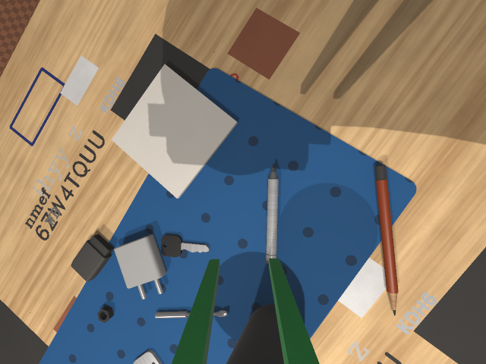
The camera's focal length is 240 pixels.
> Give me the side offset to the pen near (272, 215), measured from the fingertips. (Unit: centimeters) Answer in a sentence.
Compared with the fingertips, the pen near (272, 215) sits off to the side by 2.5 cm to the right.
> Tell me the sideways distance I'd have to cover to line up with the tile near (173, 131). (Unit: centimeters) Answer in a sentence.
The sideways correction needed to align the end effector with the tile near (173, 131) is 6.8 cm to the left.
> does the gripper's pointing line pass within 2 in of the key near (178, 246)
No.
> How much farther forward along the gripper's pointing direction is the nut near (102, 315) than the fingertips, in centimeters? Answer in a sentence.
The approach-axis offset between the TCP and the nut near (102, 315) is 9.9 cm.
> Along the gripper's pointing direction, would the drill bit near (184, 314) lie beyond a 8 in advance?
No.
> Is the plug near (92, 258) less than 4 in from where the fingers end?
No.
